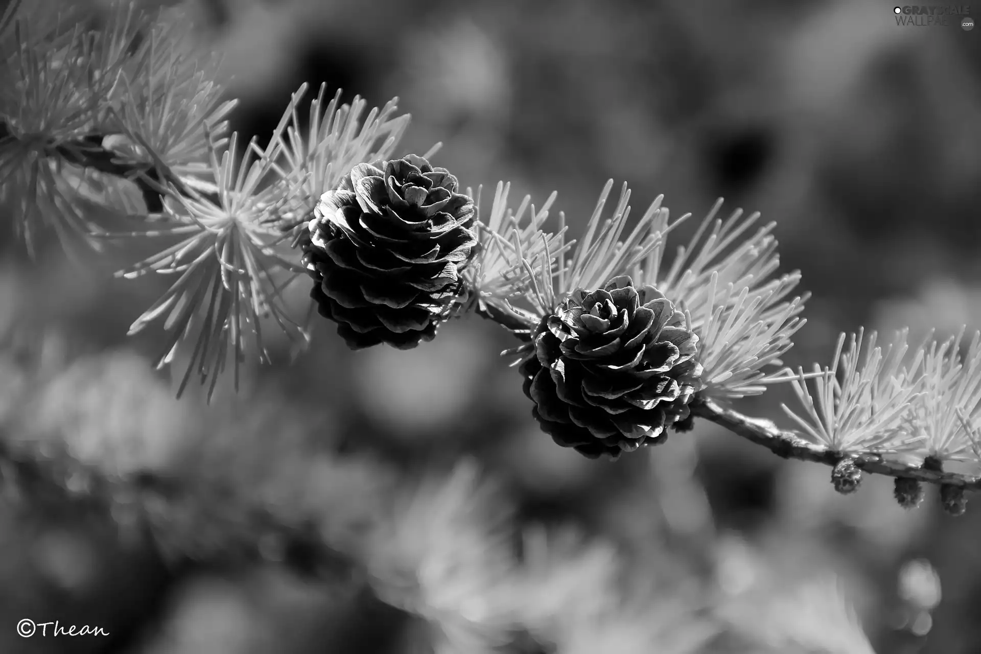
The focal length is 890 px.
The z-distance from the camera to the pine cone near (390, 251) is 13.7 cm.
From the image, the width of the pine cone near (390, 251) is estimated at 2.5 cm.
